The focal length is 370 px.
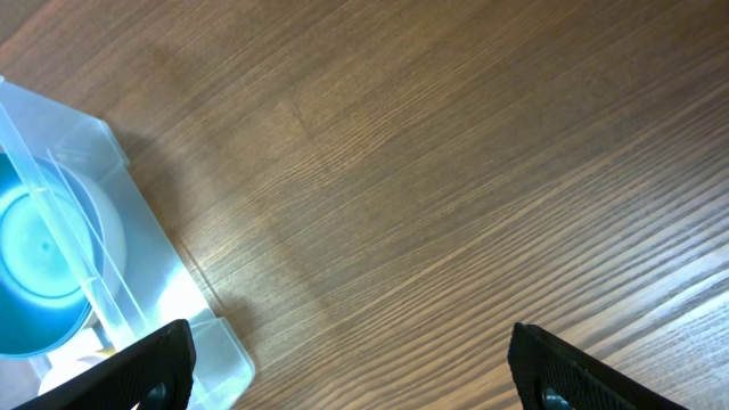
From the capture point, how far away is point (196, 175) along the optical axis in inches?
15.46

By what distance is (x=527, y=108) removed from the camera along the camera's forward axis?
1.073ft

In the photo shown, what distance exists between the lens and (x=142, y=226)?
1.201 ft

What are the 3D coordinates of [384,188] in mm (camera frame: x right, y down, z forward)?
(22, -15, 351)

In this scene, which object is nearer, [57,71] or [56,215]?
[56,215]

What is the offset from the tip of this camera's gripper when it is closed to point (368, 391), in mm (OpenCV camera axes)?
(7, 143, 254)

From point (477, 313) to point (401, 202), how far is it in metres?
0.122

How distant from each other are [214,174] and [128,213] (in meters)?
0.089

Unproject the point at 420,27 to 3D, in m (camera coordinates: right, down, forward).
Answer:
(0.057, -0.167, 0.349)

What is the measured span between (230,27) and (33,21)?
0.266 m

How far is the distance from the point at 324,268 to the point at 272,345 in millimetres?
96

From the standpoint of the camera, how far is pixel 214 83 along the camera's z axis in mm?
393

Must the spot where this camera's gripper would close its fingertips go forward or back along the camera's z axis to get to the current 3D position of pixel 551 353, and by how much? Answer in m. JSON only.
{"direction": "back", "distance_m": 0.019}

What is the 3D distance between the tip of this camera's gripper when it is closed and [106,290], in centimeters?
25.1

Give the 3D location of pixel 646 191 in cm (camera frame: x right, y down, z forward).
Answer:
(23.9, -1.0, 30.6)

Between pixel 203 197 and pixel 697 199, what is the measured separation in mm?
451

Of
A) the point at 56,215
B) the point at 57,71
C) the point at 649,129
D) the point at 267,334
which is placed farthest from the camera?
the point at 57,71

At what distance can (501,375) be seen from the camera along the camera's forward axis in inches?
12.82

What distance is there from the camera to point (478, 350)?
330 millimetres

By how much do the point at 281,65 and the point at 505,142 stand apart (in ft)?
0.762

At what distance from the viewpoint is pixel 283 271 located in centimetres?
36.9

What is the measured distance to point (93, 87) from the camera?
16.73 inches

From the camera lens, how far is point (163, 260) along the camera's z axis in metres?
0.362

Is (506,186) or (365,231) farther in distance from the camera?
(365,231)

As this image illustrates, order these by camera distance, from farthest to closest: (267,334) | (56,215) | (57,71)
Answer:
(57,71) > (267,334) > (56,215)

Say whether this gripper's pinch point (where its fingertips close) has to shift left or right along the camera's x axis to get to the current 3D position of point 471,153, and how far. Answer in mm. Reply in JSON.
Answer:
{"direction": "right", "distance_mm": 100}

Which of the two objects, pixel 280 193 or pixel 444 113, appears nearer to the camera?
pixel 444 113
